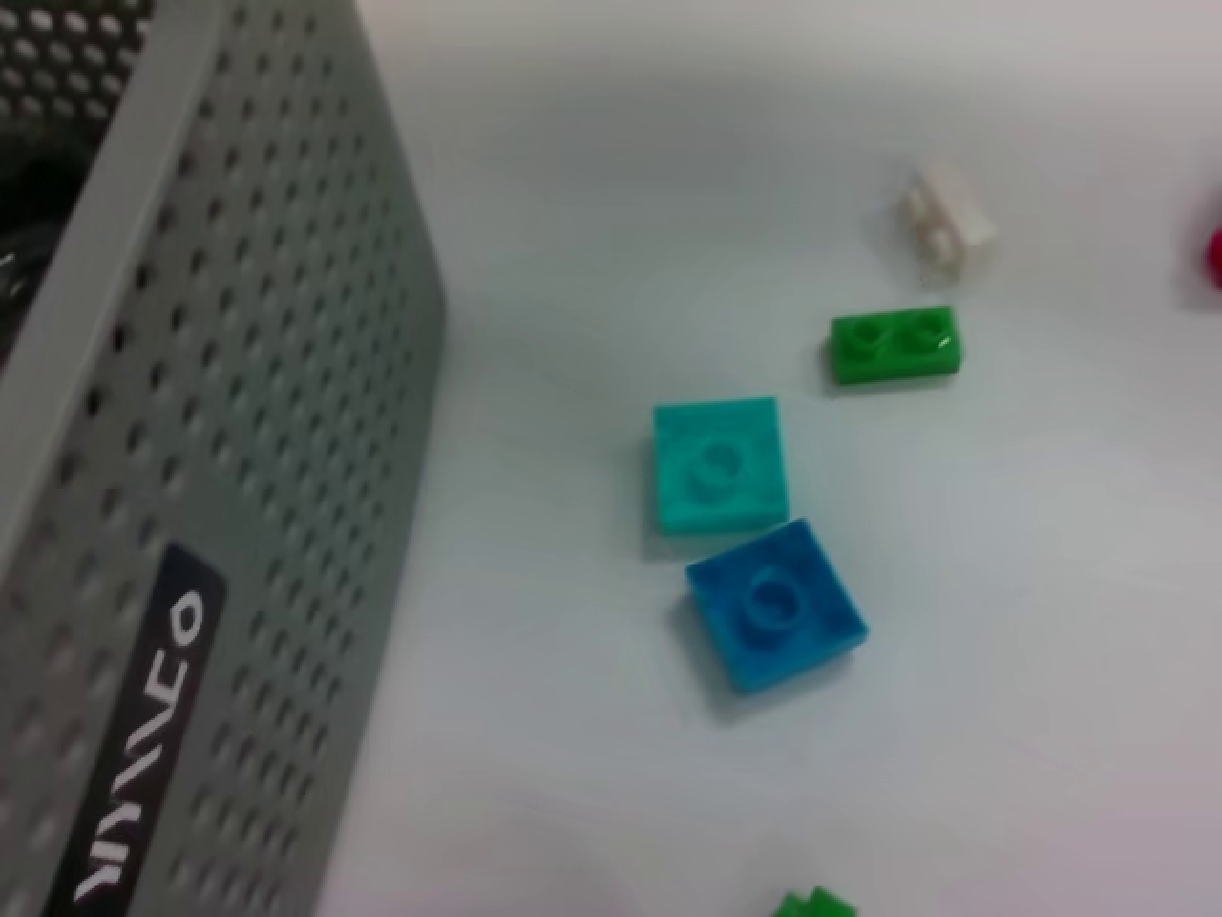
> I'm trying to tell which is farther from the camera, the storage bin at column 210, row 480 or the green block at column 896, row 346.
green block
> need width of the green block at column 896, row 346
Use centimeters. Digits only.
1.8
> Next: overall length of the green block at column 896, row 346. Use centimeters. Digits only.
3.3
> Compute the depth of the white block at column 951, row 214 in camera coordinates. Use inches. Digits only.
12.5
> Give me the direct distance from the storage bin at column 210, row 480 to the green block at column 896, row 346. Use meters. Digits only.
0.183
